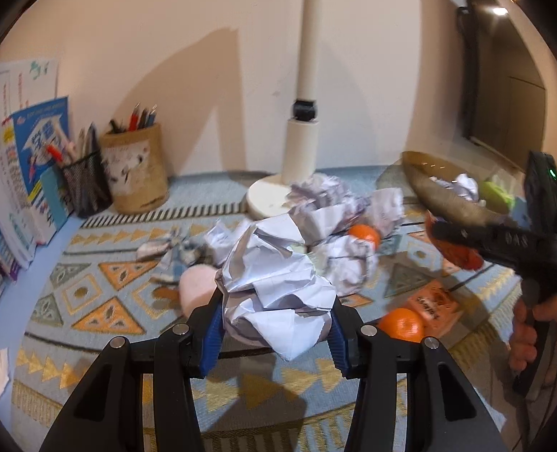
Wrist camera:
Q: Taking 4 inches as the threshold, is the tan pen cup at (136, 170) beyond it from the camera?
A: yes
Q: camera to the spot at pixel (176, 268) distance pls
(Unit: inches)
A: 7.2 inches
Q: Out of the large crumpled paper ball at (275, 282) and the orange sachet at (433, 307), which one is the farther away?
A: the orange sachet
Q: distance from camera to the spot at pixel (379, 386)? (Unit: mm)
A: 46 millimetres
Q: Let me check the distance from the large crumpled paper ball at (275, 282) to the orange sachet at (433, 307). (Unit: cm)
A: 15.0 centimetres
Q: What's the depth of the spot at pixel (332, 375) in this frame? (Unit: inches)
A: 5.0 inches
